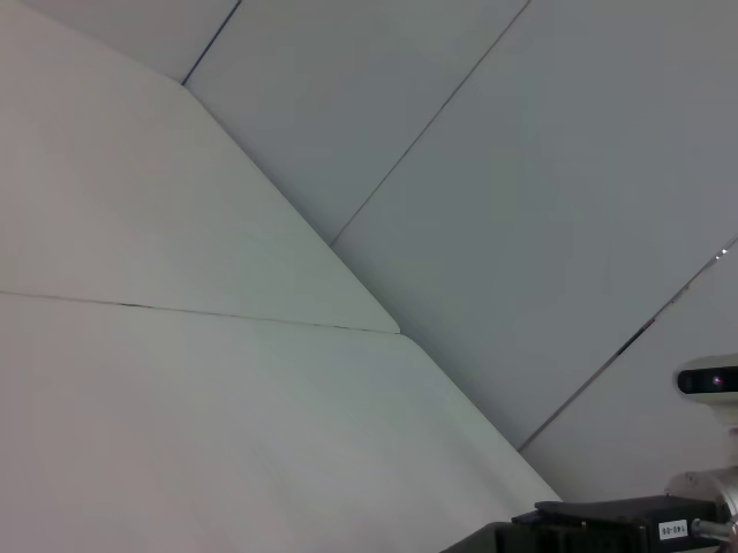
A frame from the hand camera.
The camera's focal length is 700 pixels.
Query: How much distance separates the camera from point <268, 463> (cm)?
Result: Close to 46.0 cm.
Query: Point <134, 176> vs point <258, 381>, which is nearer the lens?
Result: Point <258, 381> is closer to the camera.
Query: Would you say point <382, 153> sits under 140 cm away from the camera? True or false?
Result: true
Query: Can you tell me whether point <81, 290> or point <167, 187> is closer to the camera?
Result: The nearer one is point <81, 290>.
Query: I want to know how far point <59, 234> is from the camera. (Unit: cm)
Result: Roughly 51.8 cm.
